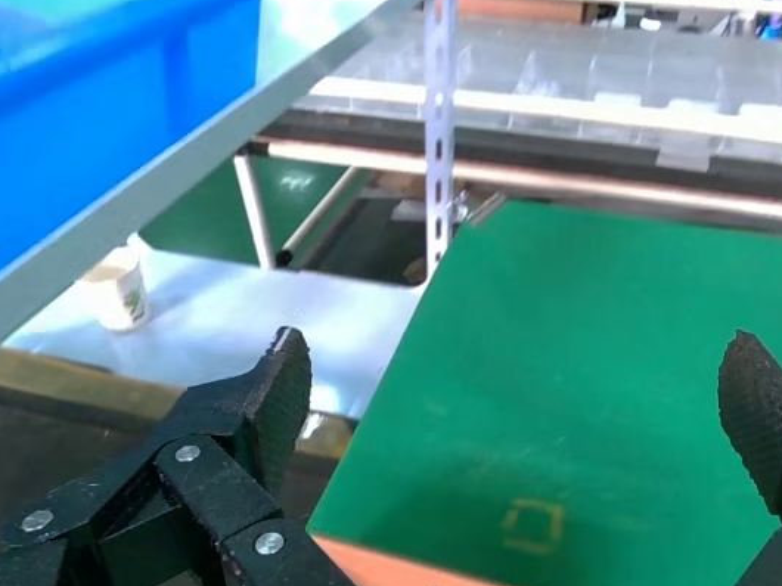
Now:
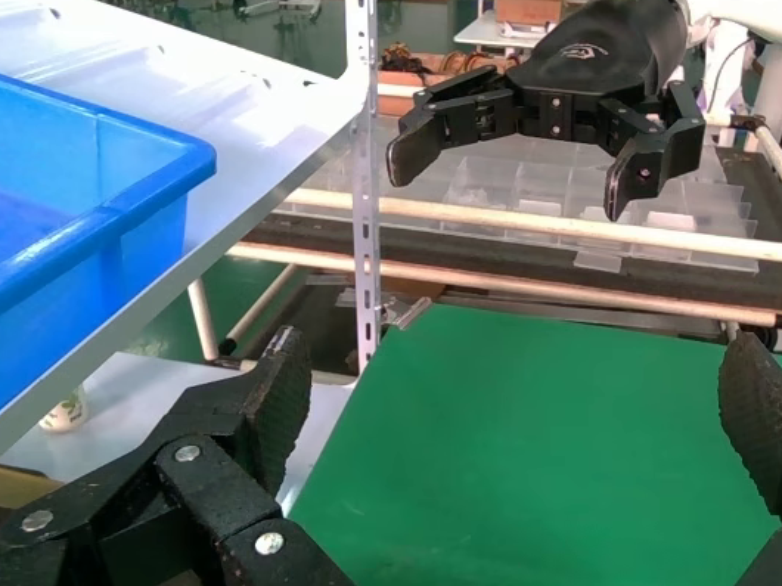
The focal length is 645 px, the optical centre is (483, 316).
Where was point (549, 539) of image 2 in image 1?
[650, 444]
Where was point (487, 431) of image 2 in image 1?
[575, 331]
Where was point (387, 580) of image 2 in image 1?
[475, 482]
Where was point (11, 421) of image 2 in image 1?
[64, 251]
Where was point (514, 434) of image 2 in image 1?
[604, 334]
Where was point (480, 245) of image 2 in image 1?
[552, 143]
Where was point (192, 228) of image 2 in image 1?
[262, 62]
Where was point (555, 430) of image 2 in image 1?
[649, 330]
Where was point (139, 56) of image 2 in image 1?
out of view
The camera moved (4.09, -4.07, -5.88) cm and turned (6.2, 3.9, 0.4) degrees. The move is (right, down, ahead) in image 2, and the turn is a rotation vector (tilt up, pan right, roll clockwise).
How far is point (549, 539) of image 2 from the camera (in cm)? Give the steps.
In image 1: (650, 444)
Lens distortion: small
Without the rotation = (650, 444) rotated by (-6.2, -3.9, -0.4) degrees = (609, 515)
Shift in x = 609 - 549 = 60 px
Pixels from centre = 609 - 483 = 126 px
Depth = (focal length × move right - pixels from centre × move ahead) / shift = (645 × 4.09 - 126 × (-5.88)) / 60 = (2638.05 - (-740.88)) / 60 = 3378.93 / 60 = 56.3 cm
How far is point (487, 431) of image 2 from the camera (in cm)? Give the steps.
In image 1: (575, 331)
Lens distortion: small
Without the rotation = (575, 331) rotated by (-6.2, -3.9, -0.4) degrees = (531, 400)
Shift in x = 531 - 487 = 44 px
Pixels from centre = 531 - 483 = 48 px
Depth = (focal length × move right - pixels from centre × move ahead) / shift = (645 × 4.09 - 48 × (-5.88)) / 44 = (2638.05 - (-282.24)) / 44 = 2920.29 / 44 = 66.4 cm
